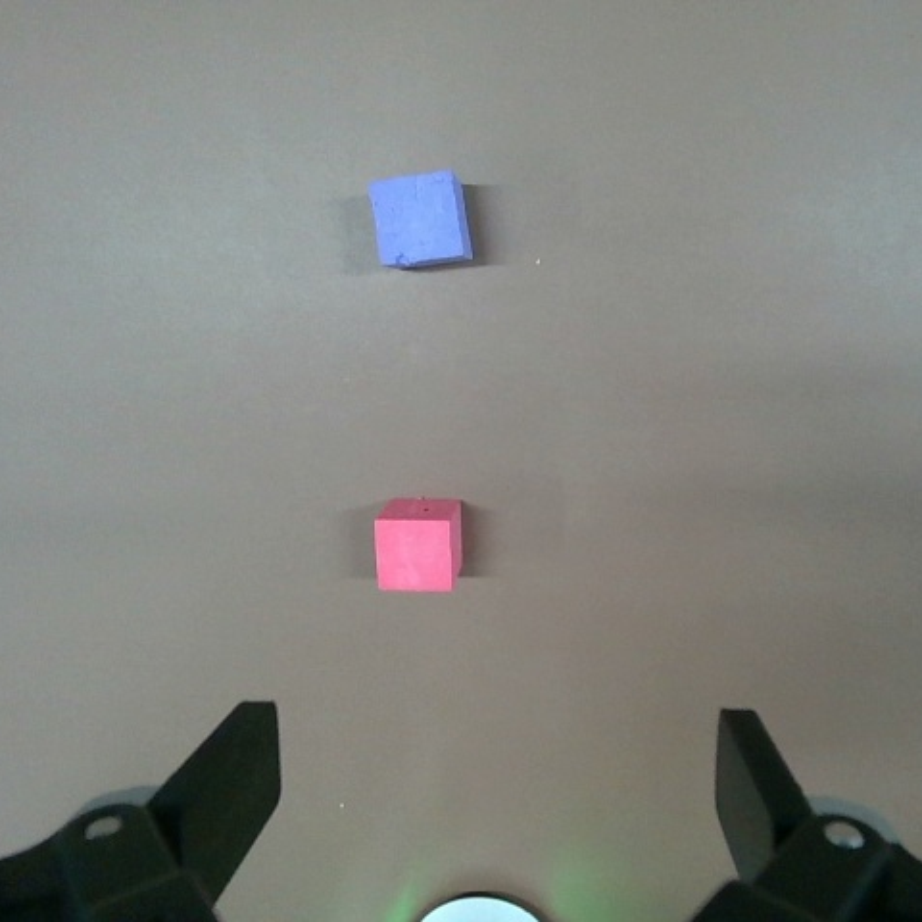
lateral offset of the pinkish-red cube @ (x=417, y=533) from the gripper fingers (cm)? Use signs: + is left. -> +9.0
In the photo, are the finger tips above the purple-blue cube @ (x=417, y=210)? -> no
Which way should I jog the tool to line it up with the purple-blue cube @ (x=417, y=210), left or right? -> left
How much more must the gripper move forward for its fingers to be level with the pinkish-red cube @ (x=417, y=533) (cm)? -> 41.3
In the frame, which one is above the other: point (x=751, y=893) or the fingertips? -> the fingertips
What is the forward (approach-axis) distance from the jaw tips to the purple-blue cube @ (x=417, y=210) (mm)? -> 383
